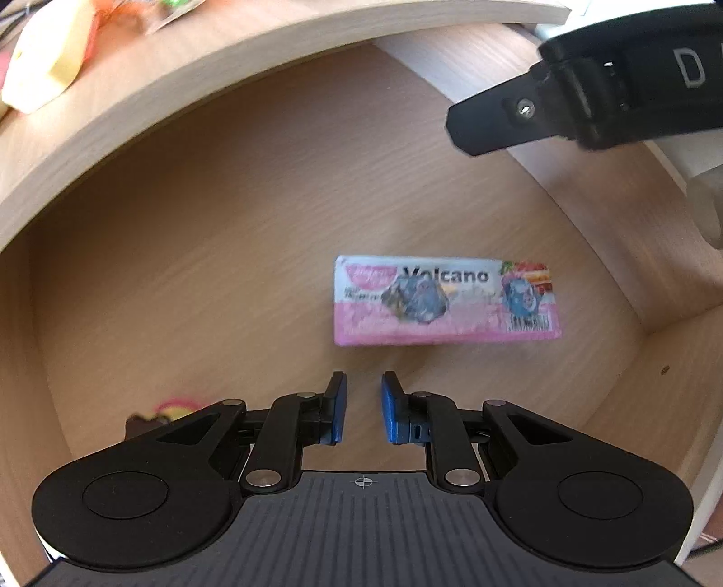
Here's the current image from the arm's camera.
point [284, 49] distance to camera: 0.09 m.
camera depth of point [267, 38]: 0.08 m.
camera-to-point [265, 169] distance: 0.21 m.
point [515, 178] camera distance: 0.23 m.
